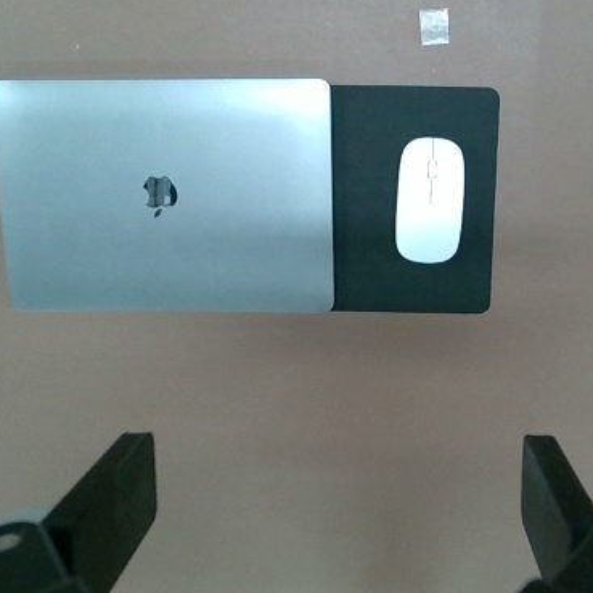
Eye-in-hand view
In the direction the gripper is pointing, how far off is the white mouse at [429, 192] in inches? Tell me briefly.
Answer:
About 15.9 inches.
Estimate the sideways and vertical offset of the white mouse at [429, 192] from the gripper's line of sight. (Unit: inches) Answer in a sentence.
Answer:
Go 2.2 inches right and 1.9 inches up.
